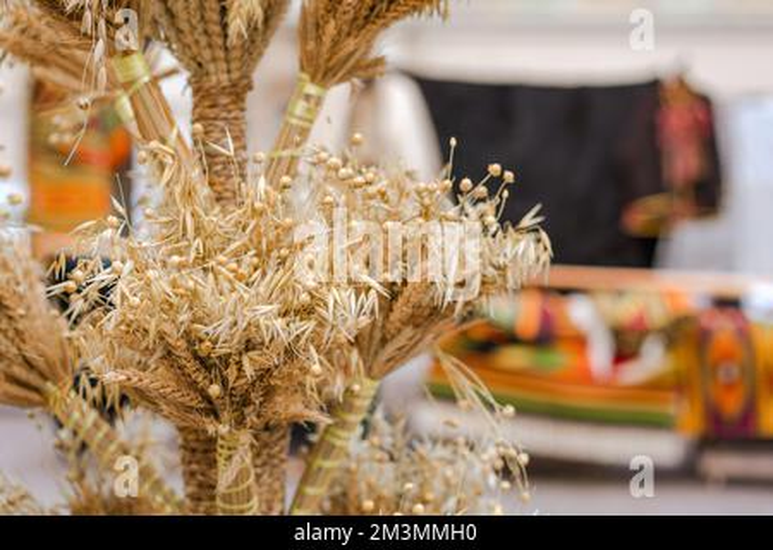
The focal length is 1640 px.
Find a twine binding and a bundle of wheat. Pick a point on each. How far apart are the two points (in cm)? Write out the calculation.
Twine binding: pixel (334, 447), depth ≈ 126.8 cm
Bundle of wheat: pixel (418, 279), depth ≈ 116.1 cm
Offset in the image plane ≈ 14.5 cm
Depth offset = 126.8 - 116.1 = 10.7 cm
Distance = sqrt(offset in the image plane^2 + depth offset^2) = sqrt(14.5^2 + 10.7^2) = 18.0 cm
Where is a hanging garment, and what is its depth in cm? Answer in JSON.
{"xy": [560, 157], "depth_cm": 375.9}
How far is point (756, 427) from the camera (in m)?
3.24
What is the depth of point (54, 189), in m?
3.94
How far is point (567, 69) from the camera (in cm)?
417.0
